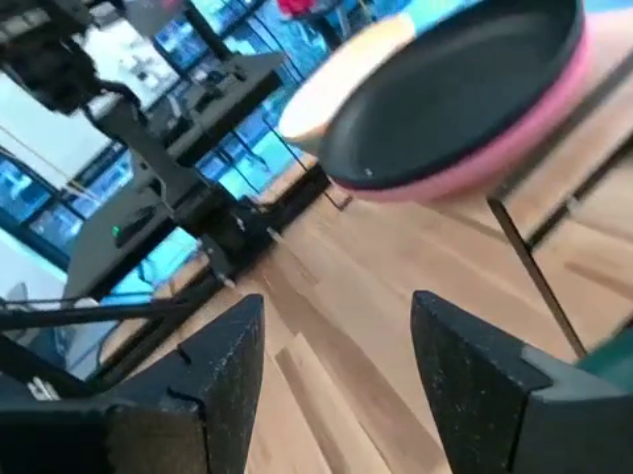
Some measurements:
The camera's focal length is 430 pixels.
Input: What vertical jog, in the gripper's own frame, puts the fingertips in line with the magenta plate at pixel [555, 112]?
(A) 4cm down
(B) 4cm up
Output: B
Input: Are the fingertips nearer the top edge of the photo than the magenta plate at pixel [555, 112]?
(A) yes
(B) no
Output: B
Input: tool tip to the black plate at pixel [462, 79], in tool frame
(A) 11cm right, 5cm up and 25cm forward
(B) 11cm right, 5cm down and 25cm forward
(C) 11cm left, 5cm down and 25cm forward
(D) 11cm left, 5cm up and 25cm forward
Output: A
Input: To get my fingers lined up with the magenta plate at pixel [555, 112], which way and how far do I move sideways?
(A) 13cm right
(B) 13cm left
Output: A
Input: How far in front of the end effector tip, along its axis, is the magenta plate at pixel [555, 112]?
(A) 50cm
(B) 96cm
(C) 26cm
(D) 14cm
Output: D
